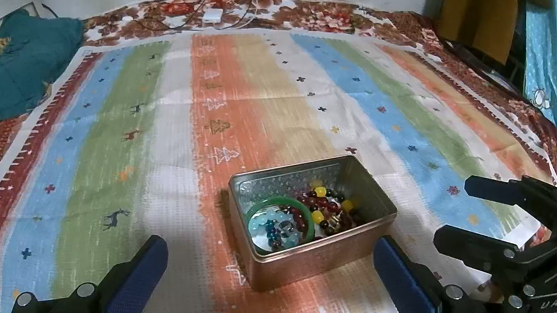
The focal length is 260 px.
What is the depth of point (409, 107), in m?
0.519
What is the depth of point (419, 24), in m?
0.989
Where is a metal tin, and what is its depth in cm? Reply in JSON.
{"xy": [317, 259], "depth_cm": 20.8}
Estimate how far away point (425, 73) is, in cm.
73.2
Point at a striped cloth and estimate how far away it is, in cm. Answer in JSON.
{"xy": [99, 159], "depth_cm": 31.9}
